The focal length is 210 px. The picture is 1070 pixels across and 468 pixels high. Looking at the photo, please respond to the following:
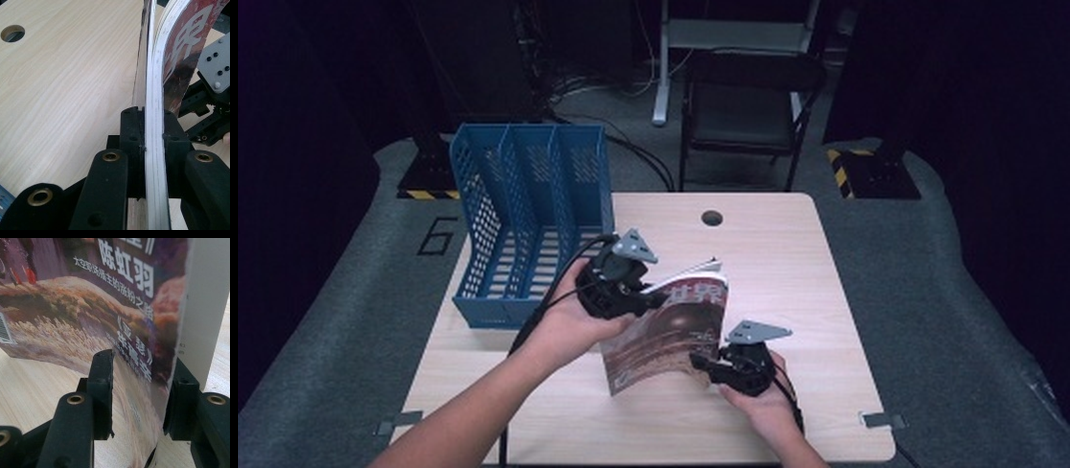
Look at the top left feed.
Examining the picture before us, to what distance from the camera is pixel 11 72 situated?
1.334 ft

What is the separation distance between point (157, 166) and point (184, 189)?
0.01 m

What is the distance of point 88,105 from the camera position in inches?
14.59

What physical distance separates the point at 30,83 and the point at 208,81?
315 millimetres

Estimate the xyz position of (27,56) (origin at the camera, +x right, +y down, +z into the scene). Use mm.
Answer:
(-173, -117, 422)

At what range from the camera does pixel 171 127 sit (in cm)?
8.8

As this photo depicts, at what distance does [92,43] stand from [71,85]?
0.11m

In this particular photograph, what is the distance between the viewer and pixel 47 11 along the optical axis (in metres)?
0.47

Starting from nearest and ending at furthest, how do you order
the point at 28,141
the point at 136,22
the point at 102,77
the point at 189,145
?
the point at 189,145 < the point at 28,141 < the point at 102,77 < the point at 136,22

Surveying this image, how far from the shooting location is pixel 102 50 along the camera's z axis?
1.385 ft

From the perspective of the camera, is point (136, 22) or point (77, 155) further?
point (136, 22)

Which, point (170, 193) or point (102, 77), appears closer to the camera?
point (170, 193)

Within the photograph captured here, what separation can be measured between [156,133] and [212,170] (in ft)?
0.08

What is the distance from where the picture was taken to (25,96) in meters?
0.38

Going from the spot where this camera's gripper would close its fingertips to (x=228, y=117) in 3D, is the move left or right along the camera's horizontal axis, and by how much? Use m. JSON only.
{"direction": "right", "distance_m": 0.110}

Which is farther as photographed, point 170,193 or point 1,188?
point 1,188

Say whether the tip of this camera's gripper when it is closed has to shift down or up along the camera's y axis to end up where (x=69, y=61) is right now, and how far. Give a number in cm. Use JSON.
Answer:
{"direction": "up", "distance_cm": 11.1}

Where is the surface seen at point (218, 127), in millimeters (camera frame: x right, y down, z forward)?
(119, 15, 229)

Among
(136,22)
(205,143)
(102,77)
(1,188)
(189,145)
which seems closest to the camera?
(189,145)

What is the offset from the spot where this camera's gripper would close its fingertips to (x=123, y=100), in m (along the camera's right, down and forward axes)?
(-0.002, -0.034, 0.261)

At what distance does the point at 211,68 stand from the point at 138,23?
298mm

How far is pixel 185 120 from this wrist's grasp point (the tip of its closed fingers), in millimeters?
263

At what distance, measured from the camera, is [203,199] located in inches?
2.31

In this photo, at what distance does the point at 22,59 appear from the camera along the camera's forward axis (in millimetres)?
419

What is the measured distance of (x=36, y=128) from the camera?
0.36 metres

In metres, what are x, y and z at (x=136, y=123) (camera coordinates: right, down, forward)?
(0.010, 0.004, 0.095)
